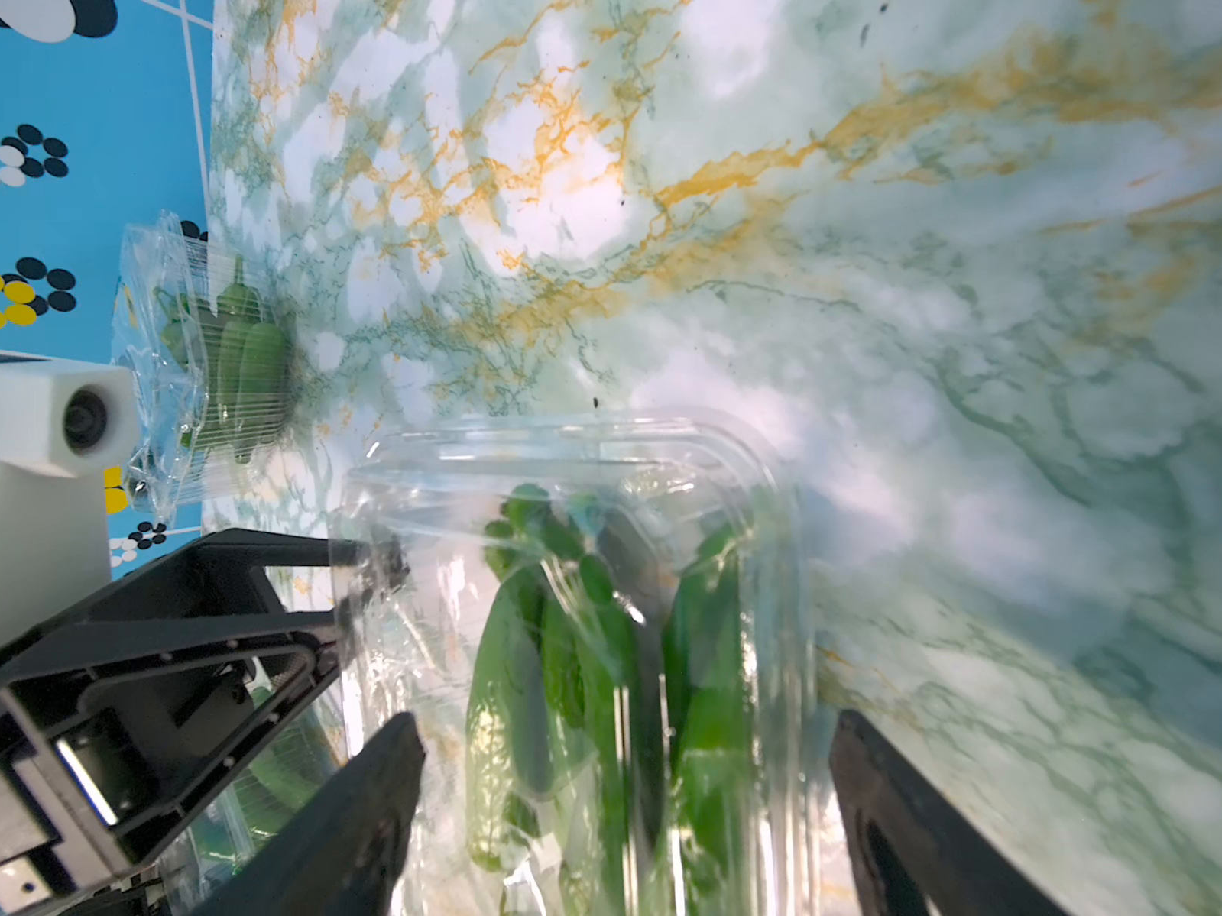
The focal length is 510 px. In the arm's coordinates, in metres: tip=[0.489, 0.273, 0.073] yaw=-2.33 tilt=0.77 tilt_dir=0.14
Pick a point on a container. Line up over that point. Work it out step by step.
Container: at (641, 771)
Where the gripper would land: (660, 703)
Error right in the picture ≈ -0.002 m
Error up in the picture ≈ -0.013 m
Picture right, in the arm's axes = (cos(yaw), sin(yaw)) = (cos(-2.33), sin(-2.33)) = (-0.688, -0.725)
Picture up, in the arm's axes = (-sin(yaw), cos(yaw)) = (0.725, -0.688)
Move = error right × picture right + error up × picture up = -0.002 × (-0.688, -0.725) + (-0.013) × (0.725, -0.688) = (-0.008, 0.010) m
Goal = tip + move = (0.489, 0.273) + (-0.008, 0.010) = (0.481, 0.283) m
Length of the move = √((-0.008)² + 0.010²) = 0.013 m
Lined up already (within 0.02 m)? 0.013 < 0.02, so yes
